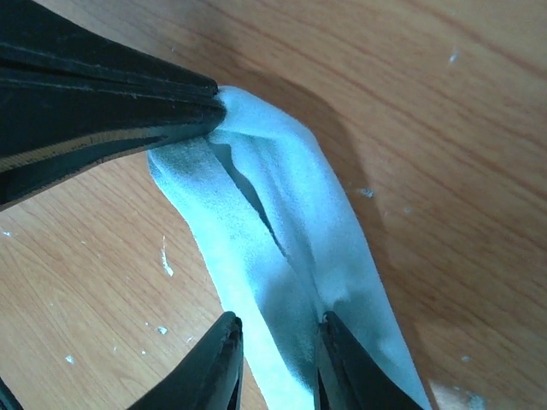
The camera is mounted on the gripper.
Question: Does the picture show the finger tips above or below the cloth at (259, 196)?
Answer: below

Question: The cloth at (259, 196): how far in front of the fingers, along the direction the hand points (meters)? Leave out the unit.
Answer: 0.016

